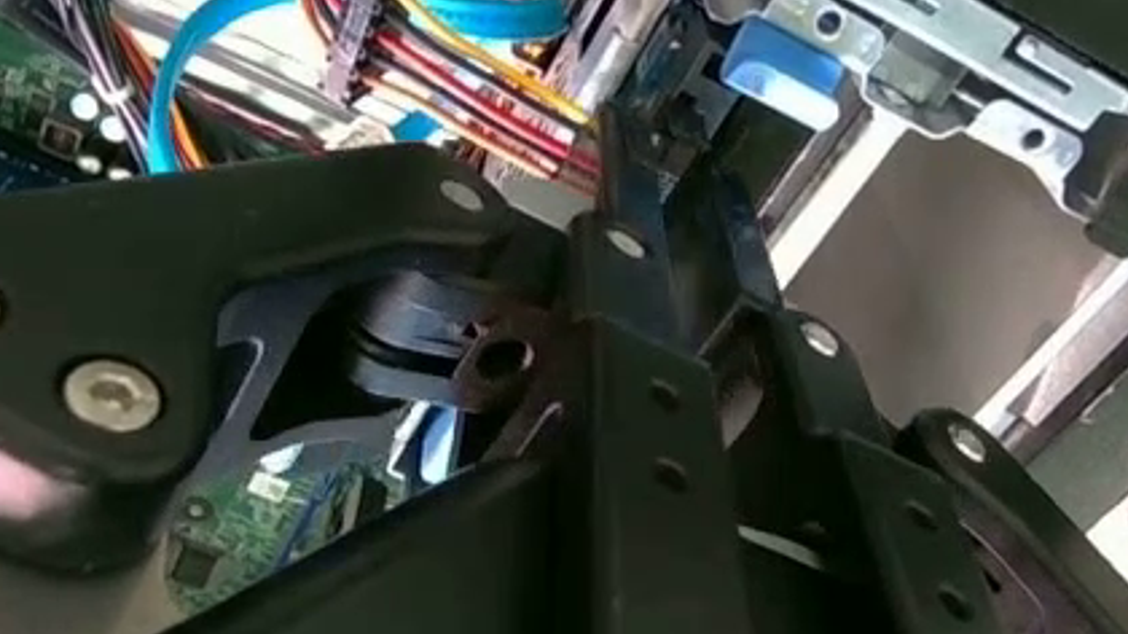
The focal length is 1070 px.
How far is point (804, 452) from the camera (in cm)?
10.3
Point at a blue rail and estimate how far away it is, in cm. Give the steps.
Location: (777, 68)
Edge pixels: (731, 46), (836, 99)
Apparent size = √((836 - 731)² + (99 - 46)²) = 118 px
True size ≈ 1.6 cm
Depth = focal length · true size / apparent size = 1070 · 1.6 / 118 = 14.5 cm
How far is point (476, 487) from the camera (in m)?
0.083
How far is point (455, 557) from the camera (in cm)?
7.6
